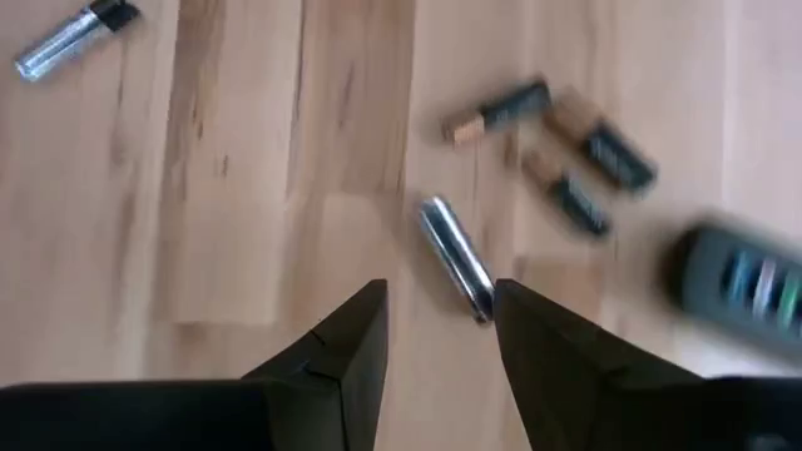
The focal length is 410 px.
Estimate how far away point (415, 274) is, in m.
0.15
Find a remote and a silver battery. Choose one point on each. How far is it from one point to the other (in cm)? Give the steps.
Remote: pixel (739, 282), depth ~ 14.7 cm
Silver battery: pixel (454, 258), depth ~ 15.2 cm
Gap in the image plane ~ 10.4 cm
Depth gap = 15.2 - 14.7 = 0.5 cm
Total distance = sqrt(gap in the image plane**2 + depth gap**2) = sqrt(10.4**2 + 0.5**2) = 10.4 cm
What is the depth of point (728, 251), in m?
0.15
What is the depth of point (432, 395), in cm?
15.2
